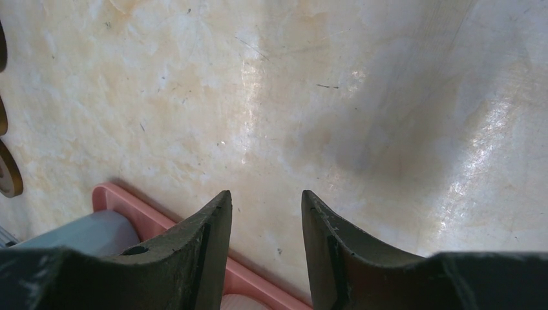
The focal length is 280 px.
* **the surface at (393, 148) z-depth:** 14.9 cm
* **camera range to the surface at (249, 272):** 22.9 cm
* **farther target (the surface at (526, 187), the surface at (98, 141)):** the surface at (98, 141)
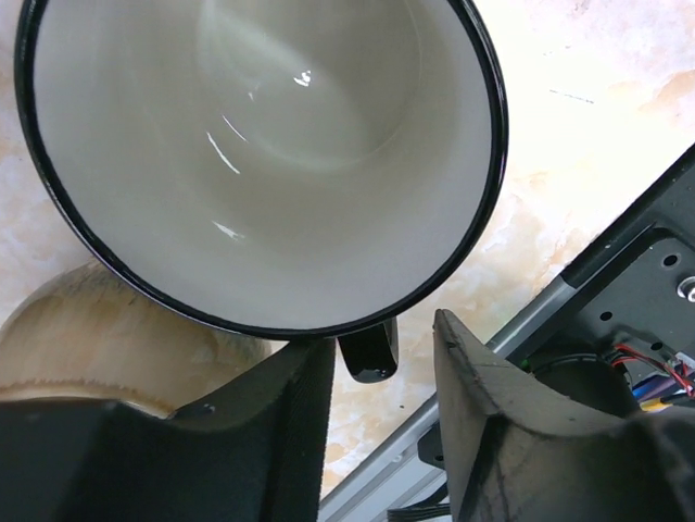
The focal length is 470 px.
* **the surface at (540, 365) z-depth:** 24.2 cm
* **camera range to the surface at (554, 195):** 20.4 cm
* **farther target (the surface at (169, 184), the surface at (379, 108)):** the surface at (379, 108)
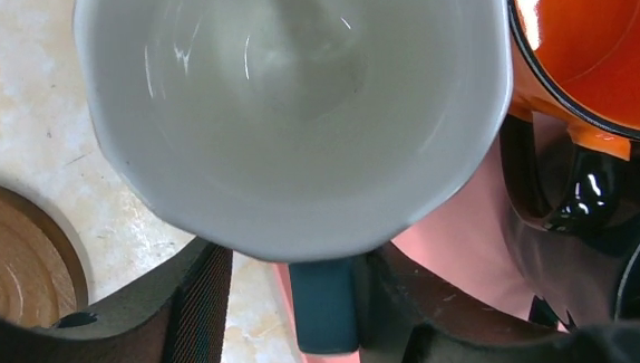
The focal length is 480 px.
* **the surface at (122, 209) z-depth:** 21.4 cm
* **camera range to the surface at (517, 276):** 22.1 cm
* **farther target (the surface at (542, 200), the surface at (365, 55)):** the surface at (542, 200)
